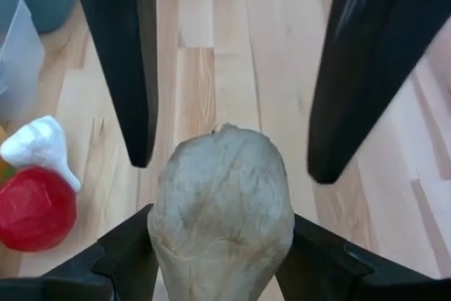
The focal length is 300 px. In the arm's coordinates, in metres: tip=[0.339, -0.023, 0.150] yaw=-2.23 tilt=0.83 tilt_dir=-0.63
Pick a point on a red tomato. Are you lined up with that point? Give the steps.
Red tomato: pixel (28, 209)
Spot straight below the gripper: (212, 219)
Offset right in the picture ≈ -0.129 m
Offset up in the picture ≈ 0.039 m
Picture right, in the arm's axes = (cos(yaw), sin(yaw)) = (cos(-2.23), sin(-2.23)) = (-0.612, -0.790)
Picture up, in the arm's axes = (-sin(yaw), cos(yaw)) = (0.790, -0.612)
Move = offset right * picture right + offset up * picture up = -0.129 * (-0.612, -0.790) + 0.039 * (0.790, -0.612) = (0.110, 0.078) m
New position = tip + move = (0.339, -0.023) + (0.110, 0.078) = (0.449, 0.055) m
Length of the move = sqrt(0.110^2 + 0.078^2) = 0.135 m
Lined up (within 0.02 m)? 0.135 >= 0.02, so no
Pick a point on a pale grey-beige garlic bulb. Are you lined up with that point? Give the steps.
Pale grey-beige garlic bulb: pixel (220, 215)
Spot straight below the gripper: (212, 219)
Offset right in the picture ≈ 0.000 m
Offset up in the picture ≈ -0.011 m
Picture right, in the arm's axes = (cos(yaw), sin(yaw)) = (cos(-2.23), sin(-2.23)) = (-0.612, -0.790)
Picture up, in the arm's axes = (-sin(yaw), cos(yaw)) = (0.790, -0.612)
Move = offset right * picture right + offset up * picture up = 0.000 * (-0.612, -0.790) + (-0.011) * (0.790, -0.612) = (-0.009, 0.007) m
New position = tip + move = (0.339, -0.023) + (-0.009, 0.007) = (0.330, -0.016) m
Length of the move = sqrt((-0.009)^2 + 0.007^2) = 0.011 m
Lined up (within 0.02 m)? 0.011 < 0.02, so yes
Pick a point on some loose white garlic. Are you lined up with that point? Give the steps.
Loose white garlic: pixel (36, 145)
Spot straight below the gripper: (212, 219)
Offset right in the picture ≈ -0.142 m
Offset up in the picture ≈ 0.101 m
Picture right, in the arm's axes = (cos(yaw), sin(yaw)) = (cos(-2.23), sin(-2.23)) = (-0.612, -0.790)
Picture up, in the arm's axes = (-sin(yaw), cos(yaw)) = (0.790, -0.612)
Move = offset right * picture right + offset up * picture up = -0.142 * (-0.612, -0.790) + 0.101 * (0.790, -0.612) = (0.167, 0.050) m
New position = tip + move = (0.339, -0.023) + (0.167, 0.050) = (0.506, 0.027) m
Length of the move = sqrt(0.167^2 + 0.050^2) = 0.174 m
Lined up (within 0.02 m)? 0.174 >= 0.02, so no
